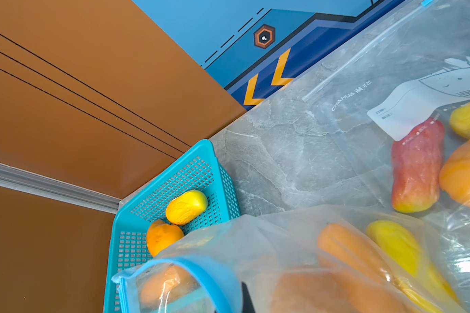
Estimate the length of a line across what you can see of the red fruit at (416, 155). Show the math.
True size: about 10.2 cm
Endpoints: (415, 212), (418, 125)
Apparent size = sqrt((418 - 415)^2 + (212 - 125)^2) = 87 px
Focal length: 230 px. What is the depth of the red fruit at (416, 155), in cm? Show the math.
Depth = focal length * true size / apparent size = 230 * 10.2 / 87 = 27.0 cm
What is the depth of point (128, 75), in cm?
48.1
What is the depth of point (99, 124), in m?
0.572
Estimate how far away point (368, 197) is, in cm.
34.0
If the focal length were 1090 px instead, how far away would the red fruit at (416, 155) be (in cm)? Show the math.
Depth = focal length * true size / apparent size = 1090 * 10.2 / 87 = 127.8 cm
